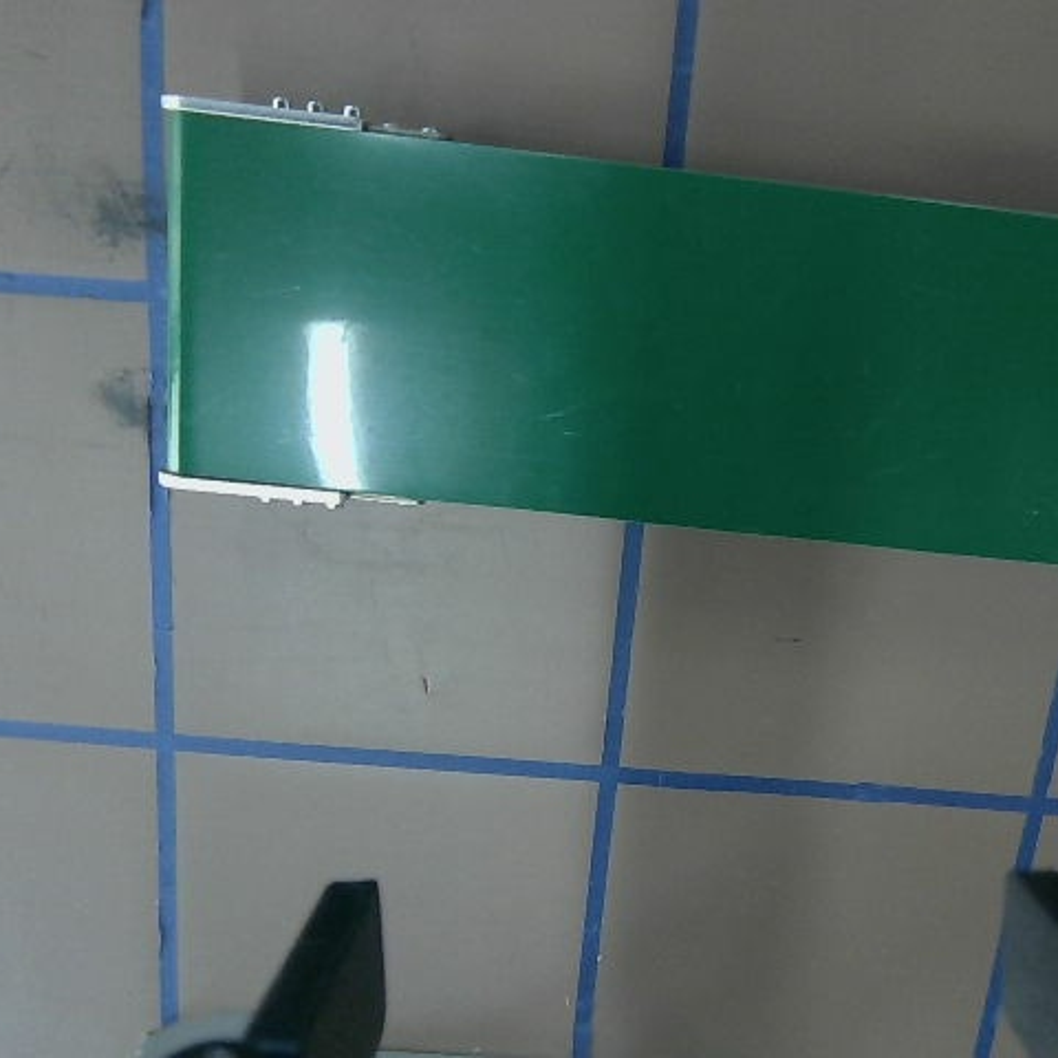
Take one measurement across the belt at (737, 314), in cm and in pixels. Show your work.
Actual size ≈ 14.6 cm
Edge pixels: (716, 528), (751, 182)
Size in the image = √((751 - 716)² + (528 - 182)²) = 348 px
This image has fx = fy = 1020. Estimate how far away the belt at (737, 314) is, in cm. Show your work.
Depth = focal length · actual size / size in the image = 1020 · 14.6 / 348 = 42.8 cm
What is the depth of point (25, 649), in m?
0.54
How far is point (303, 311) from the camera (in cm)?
42.6
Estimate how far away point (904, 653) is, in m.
0.55
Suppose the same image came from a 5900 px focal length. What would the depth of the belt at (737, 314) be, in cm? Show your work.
Depth = focal length · actual size / size in the image = 5900 · 14.6 / 348 = 247.5 cm
